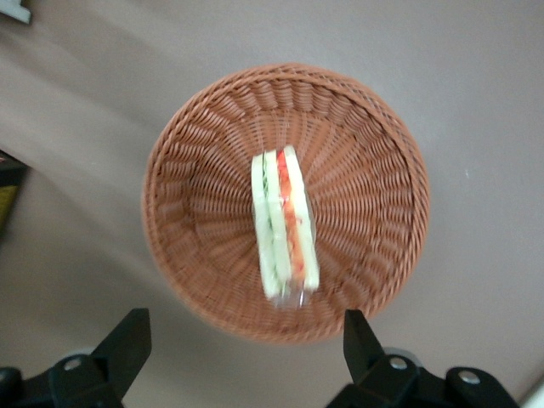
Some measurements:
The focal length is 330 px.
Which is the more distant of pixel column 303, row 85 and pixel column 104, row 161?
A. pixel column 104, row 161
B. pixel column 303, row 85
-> A.
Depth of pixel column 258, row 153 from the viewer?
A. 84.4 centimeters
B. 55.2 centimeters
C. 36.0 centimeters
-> C.
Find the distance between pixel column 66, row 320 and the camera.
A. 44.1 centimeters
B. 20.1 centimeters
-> A.
